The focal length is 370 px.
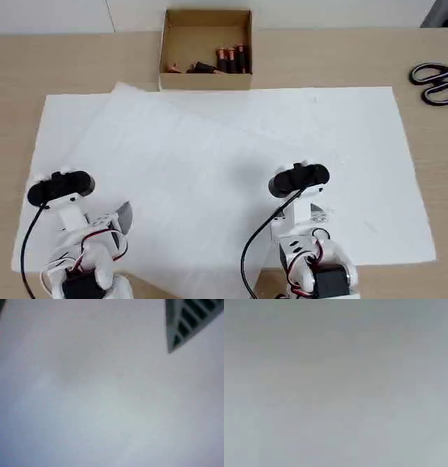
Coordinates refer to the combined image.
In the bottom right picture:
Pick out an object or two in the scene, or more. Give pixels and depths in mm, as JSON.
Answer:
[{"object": "paper", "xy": [336, 460], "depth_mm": 157}]

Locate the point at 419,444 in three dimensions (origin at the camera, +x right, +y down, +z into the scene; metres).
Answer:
(0.037, 0.027, 0.160)

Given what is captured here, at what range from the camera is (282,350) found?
0.176 meters

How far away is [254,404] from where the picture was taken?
0.545ft

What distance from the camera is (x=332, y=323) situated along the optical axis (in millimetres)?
181

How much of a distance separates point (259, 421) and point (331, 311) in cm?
6.4

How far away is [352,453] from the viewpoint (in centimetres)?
15.8

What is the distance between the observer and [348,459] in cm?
15.8

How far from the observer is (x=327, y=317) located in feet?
0.598

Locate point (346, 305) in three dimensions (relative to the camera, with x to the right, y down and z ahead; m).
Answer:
(0.005, -0.038, 0.185)

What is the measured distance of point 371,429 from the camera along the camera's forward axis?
0.533 ft

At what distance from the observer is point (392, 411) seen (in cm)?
16.5

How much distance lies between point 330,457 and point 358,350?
5.3 cm

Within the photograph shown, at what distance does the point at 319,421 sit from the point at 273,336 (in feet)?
0.159

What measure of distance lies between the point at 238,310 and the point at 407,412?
0.096 m
